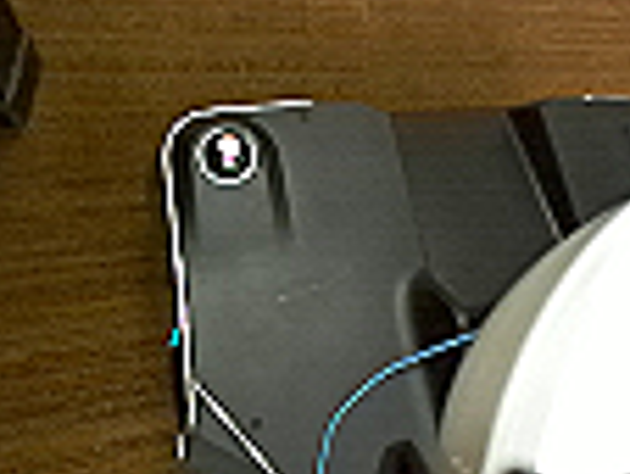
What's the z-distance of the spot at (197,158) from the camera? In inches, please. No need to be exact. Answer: Around 19 inches.
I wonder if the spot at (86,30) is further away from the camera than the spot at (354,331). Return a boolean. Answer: true
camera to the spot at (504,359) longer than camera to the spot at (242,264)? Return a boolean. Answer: false
